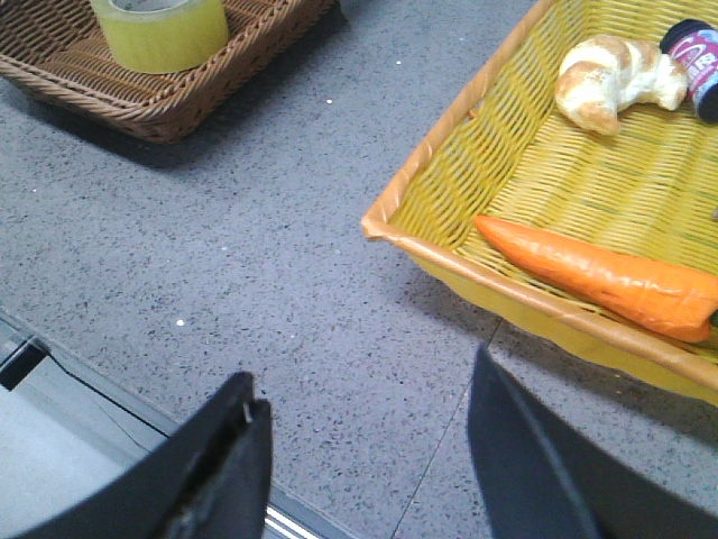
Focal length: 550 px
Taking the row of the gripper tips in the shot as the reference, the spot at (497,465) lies below it.
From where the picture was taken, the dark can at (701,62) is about 42.4 centimeters away.
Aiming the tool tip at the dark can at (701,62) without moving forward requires 25.8 centimeters to the right and 6.1 centimeters up.
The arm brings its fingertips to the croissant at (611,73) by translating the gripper 18.6 centimeters to the right, 5.3 centimeters up and 34.2 centimeters forward.
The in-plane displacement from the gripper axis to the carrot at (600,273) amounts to 13.3 centimeters to the right and 4.7 centimeters down.
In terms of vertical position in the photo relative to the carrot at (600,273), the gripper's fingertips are further down.
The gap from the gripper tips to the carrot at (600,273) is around 23.8 centimeters.
